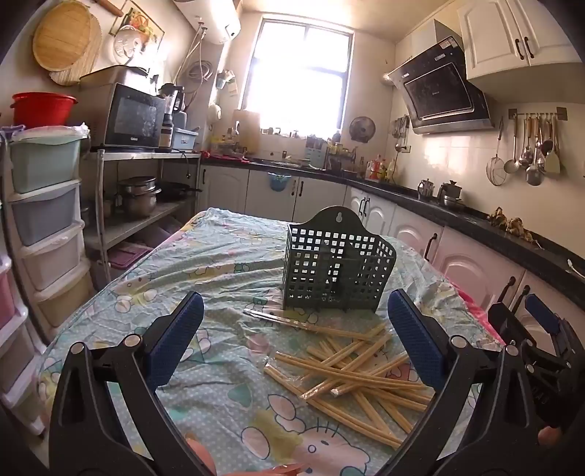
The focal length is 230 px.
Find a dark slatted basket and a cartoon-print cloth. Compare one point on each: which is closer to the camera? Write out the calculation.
Dark slatted basket: at (338, 265), depth ≈ 35.6 cm
Cartoon-print cloth: at (220, 400), depth ≈ 17.3 cm
Comparison: 17.3 < 35.6
Closer: cartoon-print cloth
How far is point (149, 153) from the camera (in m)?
0.893
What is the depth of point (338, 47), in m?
2.012
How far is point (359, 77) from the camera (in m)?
2.048
